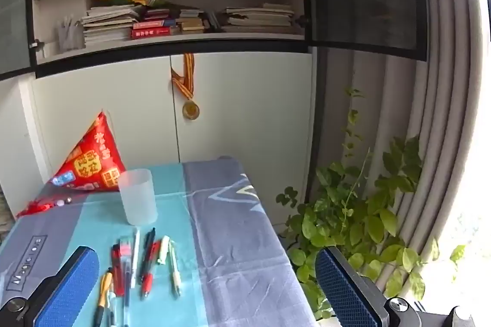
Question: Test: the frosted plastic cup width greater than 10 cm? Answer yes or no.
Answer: No.

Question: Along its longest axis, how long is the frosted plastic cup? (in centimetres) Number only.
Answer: 11.6

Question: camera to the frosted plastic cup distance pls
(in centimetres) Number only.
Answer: 49.1

